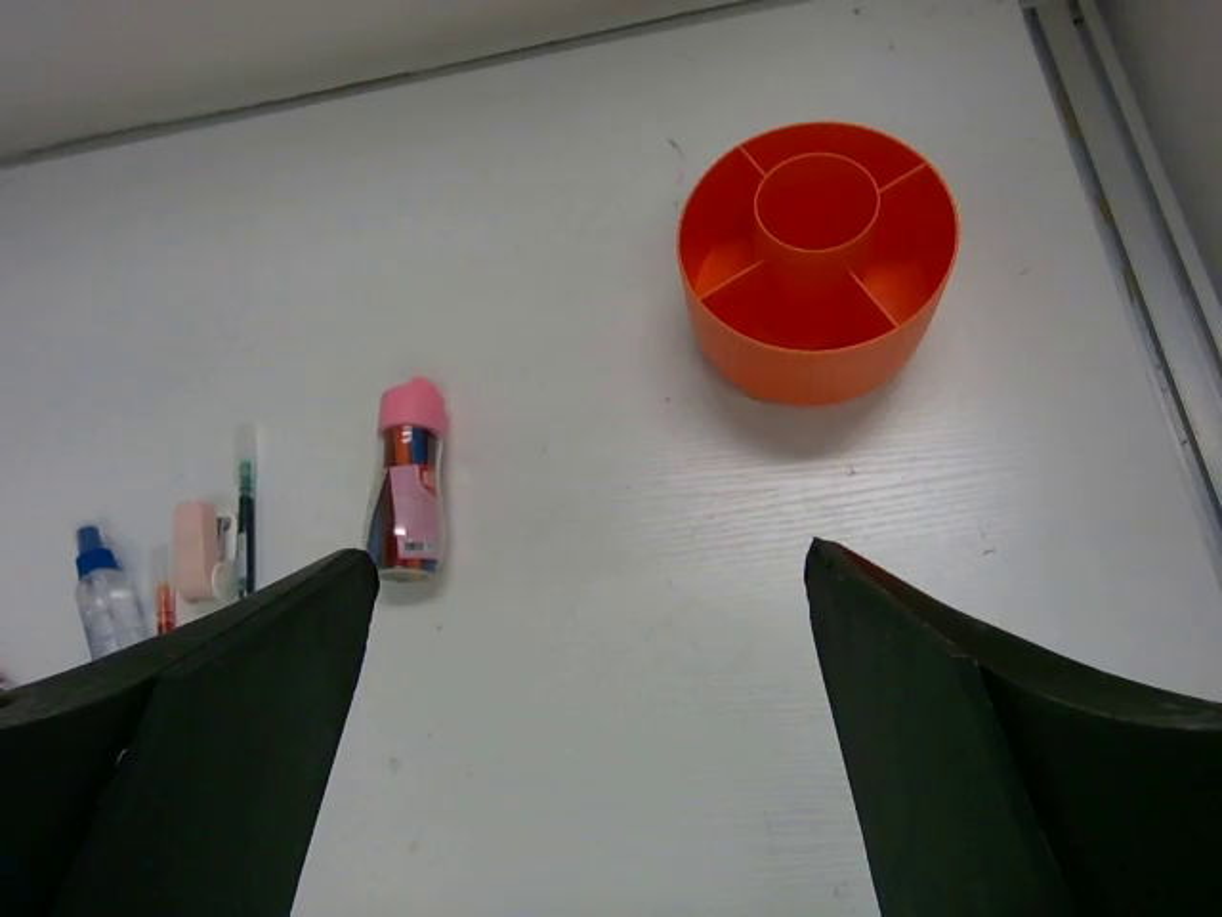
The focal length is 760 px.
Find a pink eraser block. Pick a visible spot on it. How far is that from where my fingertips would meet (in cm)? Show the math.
Where the fingertips would meet: pixel (588, 561), depth ≈ 14.9 cm
Pink eraser block: pixel (197, 553), depth ≈ 47.7 cm
Forward = object depth − fingertip depth = 47.7 − 14.9 = 32.8 cm
Right of the fingertips ≈ -26.0 cm
Down from the fingertips ≈ 3.8 cm
Distance = √(forward² + right² + down²) = √(32.8² + (-26.0)² + 3.8²) = 42.0 cm
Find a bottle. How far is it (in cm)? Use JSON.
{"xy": [107, 602], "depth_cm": 49.3}
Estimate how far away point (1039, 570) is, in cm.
41.7
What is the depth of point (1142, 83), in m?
0.521
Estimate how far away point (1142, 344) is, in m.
0.452
